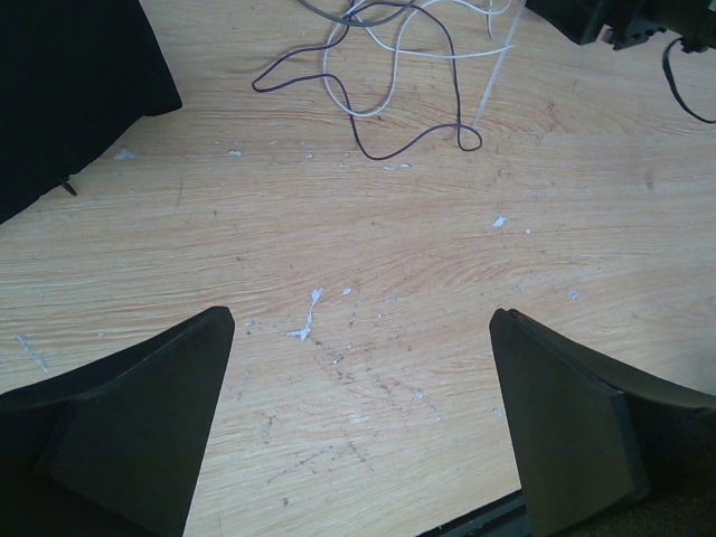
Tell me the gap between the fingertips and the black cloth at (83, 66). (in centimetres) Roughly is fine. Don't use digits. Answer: twenty-one centimetres
